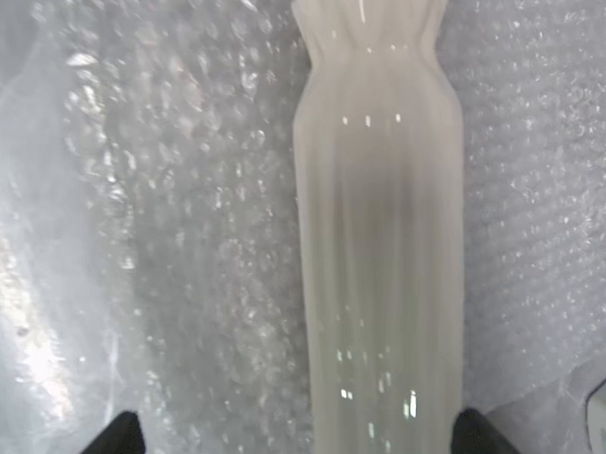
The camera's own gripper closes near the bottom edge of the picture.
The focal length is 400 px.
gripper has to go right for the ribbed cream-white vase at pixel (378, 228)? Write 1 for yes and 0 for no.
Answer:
1
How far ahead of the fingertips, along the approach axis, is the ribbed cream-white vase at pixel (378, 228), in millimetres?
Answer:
55
